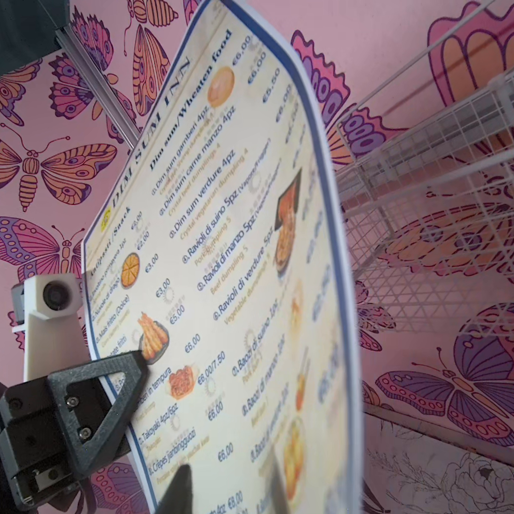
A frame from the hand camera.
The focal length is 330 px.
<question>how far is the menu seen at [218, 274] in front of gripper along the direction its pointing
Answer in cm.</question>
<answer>around 8.0 cm</answer>
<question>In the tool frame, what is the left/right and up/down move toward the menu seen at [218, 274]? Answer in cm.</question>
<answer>left by 0.9 cm / up by 2.6 cm</answer>
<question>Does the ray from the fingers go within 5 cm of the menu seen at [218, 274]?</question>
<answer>yes</answer>
